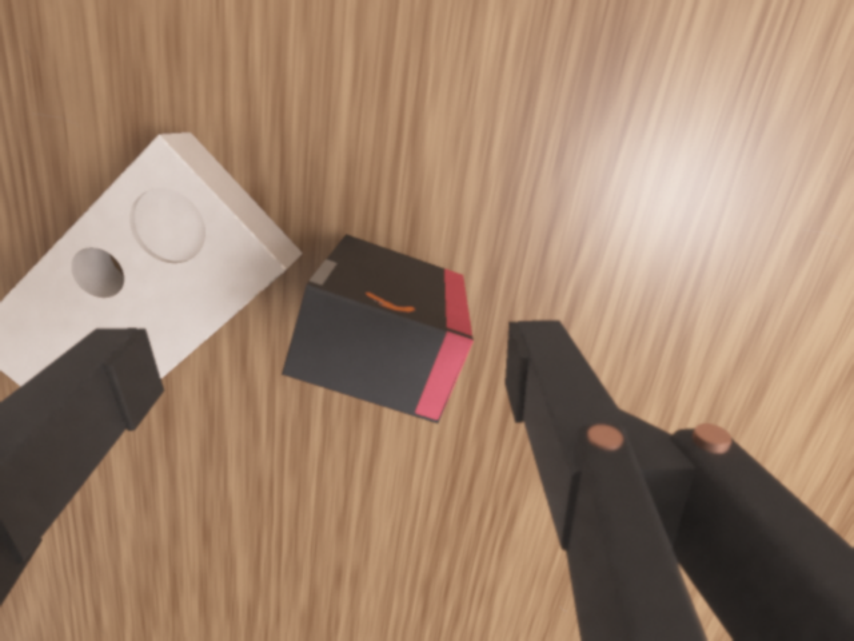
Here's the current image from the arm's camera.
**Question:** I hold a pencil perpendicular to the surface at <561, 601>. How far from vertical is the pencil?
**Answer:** Around 0 degrees.

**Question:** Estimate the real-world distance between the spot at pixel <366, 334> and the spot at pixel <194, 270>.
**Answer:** Around 76 millimetres.

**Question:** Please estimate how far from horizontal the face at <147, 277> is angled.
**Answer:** Around 0 degrees.

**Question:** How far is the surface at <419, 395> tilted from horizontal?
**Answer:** Around 0 degrees.

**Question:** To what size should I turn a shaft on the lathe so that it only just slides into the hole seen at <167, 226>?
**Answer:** Around 25 millimetres.

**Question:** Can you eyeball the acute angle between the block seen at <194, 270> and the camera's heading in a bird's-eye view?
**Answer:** Around 47 degrees.

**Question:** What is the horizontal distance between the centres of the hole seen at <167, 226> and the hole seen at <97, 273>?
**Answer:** Around 31 millimetres.

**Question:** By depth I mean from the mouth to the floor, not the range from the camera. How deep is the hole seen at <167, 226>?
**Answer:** Around 3 millimetres.

